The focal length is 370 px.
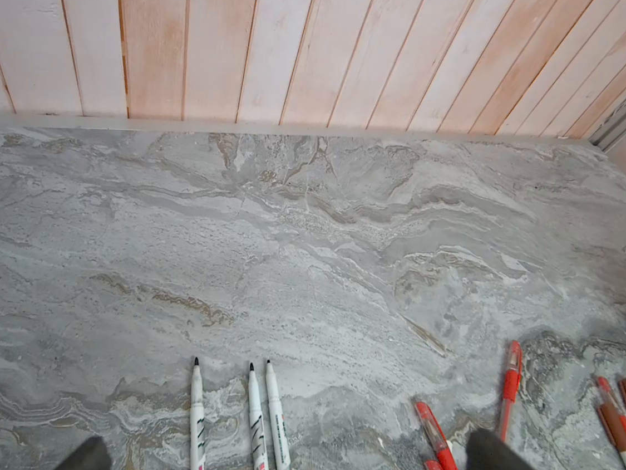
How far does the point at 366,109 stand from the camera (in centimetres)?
56.0

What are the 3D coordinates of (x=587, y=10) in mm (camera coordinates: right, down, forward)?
(386, -297, 558)

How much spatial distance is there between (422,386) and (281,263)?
0.547 ft

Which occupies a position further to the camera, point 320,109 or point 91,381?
point 320,109

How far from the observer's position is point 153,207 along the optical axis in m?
0.361

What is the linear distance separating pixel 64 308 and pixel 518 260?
495 millimetres

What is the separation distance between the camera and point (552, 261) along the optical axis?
1.667 feet

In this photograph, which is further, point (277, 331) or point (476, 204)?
point (476, 204)

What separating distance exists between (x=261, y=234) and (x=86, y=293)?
165 mm

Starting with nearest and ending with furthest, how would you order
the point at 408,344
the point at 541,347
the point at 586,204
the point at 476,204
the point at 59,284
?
the point at 59,284
the point at 408,344
the point at 541,347
the point at 476,204
the point at 586,204

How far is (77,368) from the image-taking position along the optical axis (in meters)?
0.261

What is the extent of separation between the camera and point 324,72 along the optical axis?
491 mm

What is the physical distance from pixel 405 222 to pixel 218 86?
0.276 meters

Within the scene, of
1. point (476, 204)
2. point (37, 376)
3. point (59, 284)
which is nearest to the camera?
point (37, 376)

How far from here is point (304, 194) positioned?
438mm

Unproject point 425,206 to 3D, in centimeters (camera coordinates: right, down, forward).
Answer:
(14.2, -3.4, 49.1)

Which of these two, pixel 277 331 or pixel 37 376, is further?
pixel 277 331

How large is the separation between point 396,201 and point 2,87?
456 mm

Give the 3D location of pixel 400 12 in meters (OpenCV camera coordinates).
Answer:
(0.106, -0.255, 0.467)

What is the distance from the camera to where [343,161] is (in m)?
0.493

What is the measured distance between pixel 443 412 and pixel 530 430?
88mm

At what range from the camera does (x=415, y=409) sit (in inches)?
12.82

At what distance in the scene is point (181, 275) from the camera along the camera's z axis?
0.329 metres
